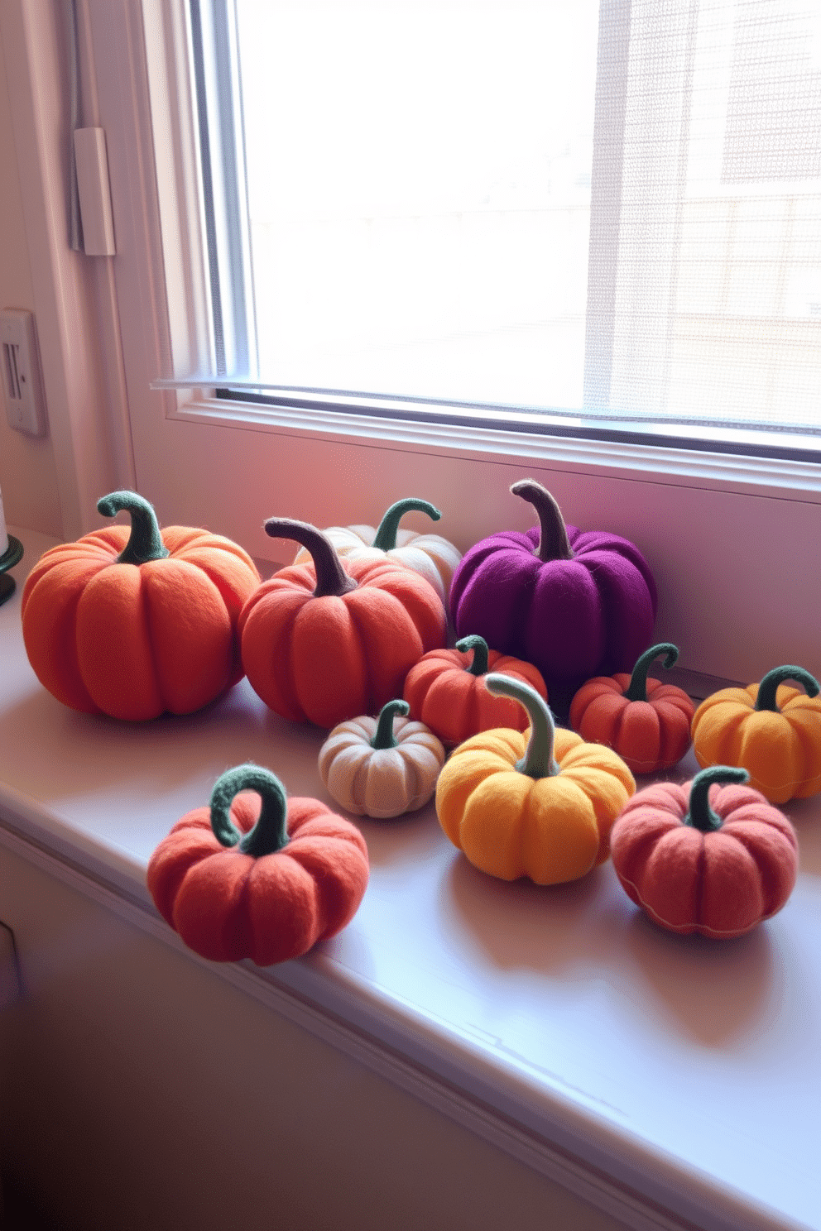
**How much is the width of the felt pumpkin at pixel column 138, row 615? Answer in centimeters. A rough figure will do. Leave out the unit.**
14

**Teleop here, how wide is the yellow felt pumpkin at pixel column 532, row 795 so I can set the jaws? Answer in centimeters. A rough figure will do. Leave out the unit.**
9

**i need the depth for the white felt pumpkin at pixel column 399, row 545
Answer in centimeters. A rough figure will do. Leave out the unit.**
93

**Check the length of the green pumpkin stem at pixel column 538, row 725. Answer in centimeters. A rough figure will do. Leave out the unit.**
6

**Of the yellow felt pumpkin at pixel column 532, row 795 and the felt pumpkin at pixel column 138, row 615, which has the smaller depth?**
yellow felt pumpkin

